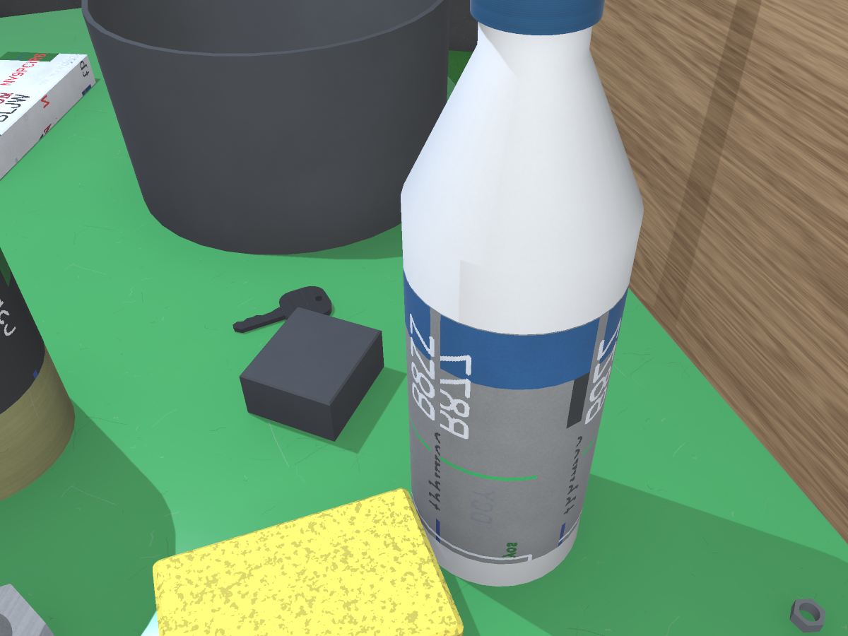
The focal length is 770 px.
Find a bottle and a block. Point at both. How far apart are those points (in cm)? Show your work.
Bottle: at (514, 292), depth ≈ 18.9 cm
Block: at (313, 373), depth ≈ 32.8 cm
Offset in the image plane ≈ 7.5 cm
Depth offset = 32.8 - 18.9 = 13.9 cm
Total distance = √(offset in the image plane² + depth offset²) = √(7.5² + 13.9²) = 15.8 cm
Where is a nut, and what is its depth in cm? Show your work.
Position in the image: (811, 609)
Edges: (791, 613), (824, 617)
Apparent size = √((824 - 791)² + (617 - 613)²) = 33 px
True size ≈ 1.2 cm
Depth = focal length × true size / apparent size = 770 × 1.2 / 33 = 28.0 cm
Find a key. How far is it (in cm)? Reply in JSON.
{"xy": [287, 306], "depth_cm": 39.3}
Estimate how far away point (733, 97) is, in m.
0.613
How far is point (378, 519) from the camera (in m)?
0.267
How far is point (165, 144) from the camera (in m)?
0.400
